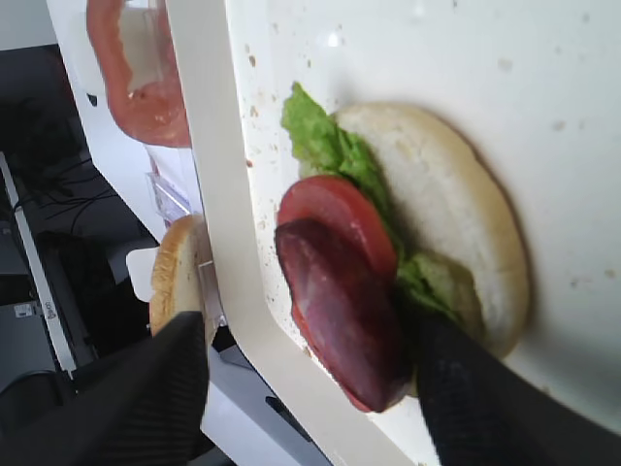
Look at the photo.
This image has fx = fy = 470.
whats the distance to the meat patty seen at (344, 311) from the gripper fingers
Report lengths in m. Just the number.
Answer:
0.013
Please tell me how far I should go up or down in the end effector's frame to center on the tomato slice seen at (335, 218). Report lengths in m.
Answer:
up: 0.027
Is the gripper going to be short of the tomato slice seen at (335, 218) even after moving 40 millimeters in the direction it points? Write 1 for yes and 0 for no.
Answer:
0
